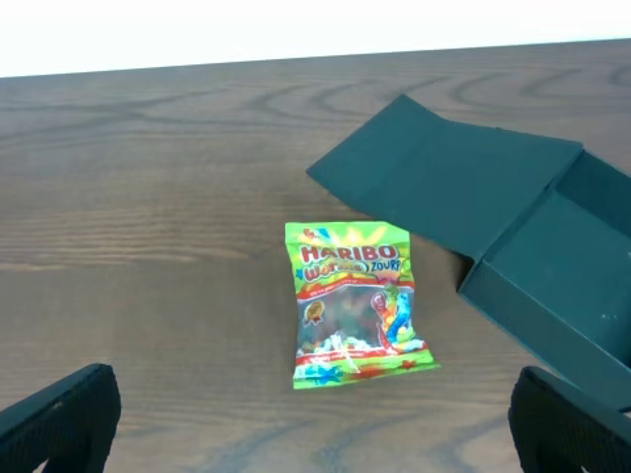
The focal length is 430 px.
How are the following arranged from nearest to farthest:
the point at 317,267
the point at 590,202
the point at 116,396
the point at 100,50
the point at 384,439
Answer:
1. the point at 116,396
2. the point at 384,439
3. the point at 317,267
4. the point at 590,202
5. the point at 100,50

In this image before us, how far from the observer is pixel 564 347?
39.5 cm

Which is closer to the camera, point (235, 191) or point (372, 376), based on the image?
point (372, 376)

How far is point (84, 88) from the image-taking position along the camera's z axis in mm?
650

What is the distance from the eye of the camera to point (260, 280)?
1.587ft

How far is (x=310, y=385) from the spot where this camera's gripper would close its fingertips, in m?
0.333

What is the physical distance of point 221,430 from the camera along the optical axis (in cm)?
40.8

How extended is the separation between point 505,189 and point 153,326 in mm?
403

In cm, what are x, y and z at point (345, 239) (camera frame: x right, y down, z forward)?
(3.3, 0.4, 47.7)

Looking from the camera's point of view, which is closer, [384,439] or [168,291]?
[384,439]

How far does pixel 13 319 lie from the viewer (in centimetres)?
46.8

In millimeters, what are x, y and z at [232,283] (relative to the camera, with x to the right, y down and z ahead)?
(-95, 53, 483)

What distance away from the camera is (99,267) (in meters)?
0.498

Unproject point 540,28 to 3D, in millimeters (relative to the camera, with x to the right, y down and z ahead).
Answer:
(341, -316, 645)

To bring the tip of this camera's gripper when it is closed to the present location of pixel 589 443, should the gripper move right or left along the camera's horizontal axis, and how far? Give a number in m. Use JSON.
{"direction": "right", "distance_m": 0.047}

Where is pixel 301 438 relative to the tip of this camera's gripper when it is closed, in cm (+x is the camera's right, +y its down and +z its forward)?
(-1.1, 15.7, 30.7)

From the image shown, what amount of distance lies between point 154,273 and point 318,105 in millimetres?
324

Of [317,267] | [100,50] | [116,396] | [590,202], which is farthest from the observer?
[100,50]

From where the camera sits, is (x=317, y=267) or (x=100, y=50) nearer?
(x=317, y=267)

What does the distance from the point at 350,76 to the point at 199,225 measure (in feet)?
1.053

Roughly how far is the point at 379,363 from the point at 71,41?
63.1cm

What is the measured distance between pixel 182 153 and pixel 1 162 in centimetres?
25.4

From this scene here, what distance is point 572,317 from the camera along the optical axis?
450 millimetres

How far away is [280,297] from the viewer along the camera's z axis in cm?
47.3

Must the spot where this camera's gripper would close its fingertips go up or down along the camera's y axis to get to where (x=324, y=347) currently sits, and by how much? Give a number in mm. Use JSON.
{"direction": "down", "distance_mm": 74}

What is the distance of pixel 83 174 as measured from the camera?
0.567 metres

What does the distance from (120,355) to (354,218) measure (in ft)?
0.988
